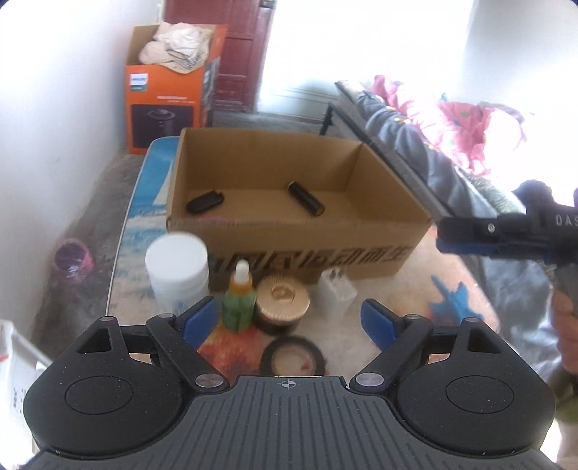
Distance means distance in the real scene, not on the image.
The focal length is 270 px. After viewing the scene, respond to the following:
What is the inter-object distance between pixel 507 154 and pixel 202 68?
126.3 cm

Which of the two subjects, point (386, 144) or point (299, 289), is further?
point (386, 144)

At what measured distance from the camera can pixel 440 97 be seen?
6.554 feet

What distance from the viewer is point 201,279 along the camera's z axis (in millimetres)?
199

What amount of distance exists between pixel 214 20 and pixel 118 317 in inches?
78.62

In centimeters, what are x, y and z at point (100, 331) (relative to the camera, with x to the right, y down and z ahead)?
(-6.7, 3.3, 7.5)

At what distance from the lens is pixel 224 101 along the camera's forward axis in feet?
6.090

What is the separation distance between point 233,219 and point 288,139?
0.496 ft

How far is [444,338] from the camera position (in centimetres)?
8.1

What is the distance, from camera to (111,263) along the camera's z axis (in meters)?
0.795

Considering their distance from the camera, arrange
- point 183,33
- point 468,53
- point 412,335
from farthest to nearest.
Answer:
point 468,53
point 183,33
point 412,335

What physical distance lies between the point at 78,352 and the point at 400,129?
92.5 centimetres

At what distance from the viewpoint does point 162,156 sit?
48.5 cm

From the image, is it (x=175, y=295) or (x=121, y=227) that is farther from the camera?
(x=121, y=227)

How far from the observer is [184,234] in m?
0.218

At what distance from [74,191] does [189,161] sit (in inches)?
33.96

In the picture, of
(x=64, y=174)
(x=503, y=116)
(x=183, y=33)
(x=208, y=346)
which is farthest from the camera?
(x=183, y=33)

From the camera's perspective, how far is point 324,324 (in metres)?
0.300

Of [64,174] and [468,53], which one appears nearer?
[64,174]

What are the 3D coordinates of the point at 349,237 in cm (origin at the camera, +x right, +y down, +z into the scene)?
(6.2, -0.1, 28.0)

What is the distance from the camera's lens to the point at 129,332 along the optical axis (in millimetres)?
81

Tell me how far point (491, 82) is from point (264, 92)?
6.650 ft

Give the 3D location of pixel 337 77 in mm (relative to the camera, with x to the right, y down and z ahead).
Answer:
(375, -1260, 1834)
